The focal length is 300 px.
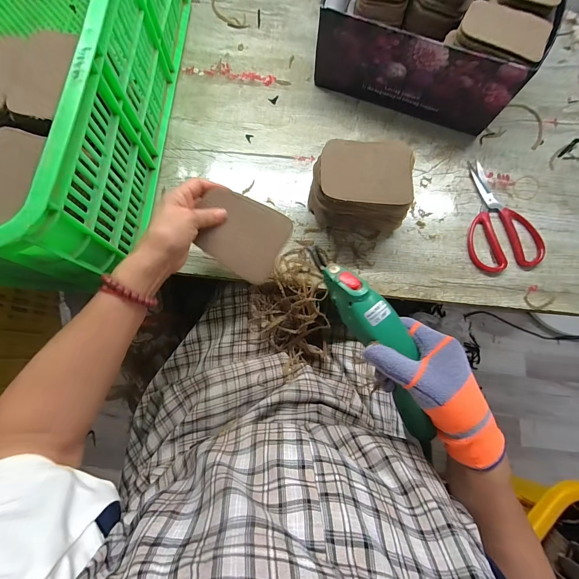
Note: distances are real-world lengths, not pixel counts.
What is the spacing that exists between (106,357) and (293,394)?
0.23 metres

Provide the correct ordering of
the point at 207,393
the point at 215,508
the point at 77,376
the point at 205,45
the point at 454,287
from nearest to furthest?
1. the point at 215,508
2. the point at 77,376
3. the point at 207,393
4. the point at 454,287
5. the point at 205,45

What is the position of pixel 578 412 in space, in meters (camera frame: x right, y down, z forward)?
(0.981, 0.415, 1.002)

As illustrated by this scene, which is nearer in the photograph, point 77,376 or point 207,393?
point 77,376

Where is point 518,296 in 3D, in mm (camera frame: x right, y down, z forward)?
(348, 11, 450)

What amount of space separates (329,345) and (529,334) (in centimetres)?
88.0

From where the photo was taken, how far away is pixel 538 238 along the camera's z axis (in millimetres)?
462

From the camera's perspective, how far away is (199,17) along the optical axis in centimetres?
56.6

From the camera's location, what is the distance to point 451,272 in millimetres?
457

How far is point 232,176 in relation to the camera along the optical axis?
486mm

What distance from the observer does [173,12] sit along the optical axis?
1.661ft

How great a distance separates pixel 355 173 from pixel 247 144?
21.1 centimetres

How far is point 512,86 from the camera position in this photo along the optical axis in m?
0.42

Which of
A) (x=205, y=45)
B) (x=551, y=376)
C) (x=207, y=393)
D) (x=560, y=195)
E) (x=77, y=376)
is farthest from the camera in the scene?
(x=551, y=376)

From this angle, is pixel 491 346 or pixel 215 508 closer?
pixel 215 508

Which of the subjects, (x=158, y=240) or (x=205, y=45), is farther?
(x=205, y=45)

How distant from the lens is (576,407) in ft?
3.28

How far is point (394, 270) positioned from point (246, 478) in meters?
0.35

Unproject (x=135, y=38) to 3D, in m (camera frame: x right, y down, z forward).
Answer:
(-0.204, -0.333, 0.393)

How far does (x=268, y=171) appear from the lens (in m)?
0.49

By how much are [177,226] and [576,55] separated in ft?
2.65

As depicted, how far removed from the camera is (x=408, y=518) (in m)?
0.23

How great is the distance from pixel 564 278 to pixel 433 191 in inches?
9.26
